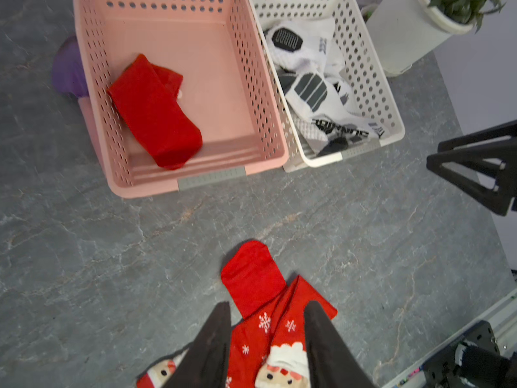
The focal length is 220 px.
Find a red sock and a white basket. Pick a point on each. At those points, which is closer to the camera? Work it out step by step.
Red sock: at (162, 128), depth ≈ 30.8 cm
White basket: at (363, 71), depth ≈ 40.3 cm
Depths: 30.8 < 40.3
Closer: red sock
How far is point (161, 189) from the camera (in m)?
0.24
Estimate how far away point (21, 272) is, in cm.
25.4
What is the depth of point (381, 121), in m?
0.40
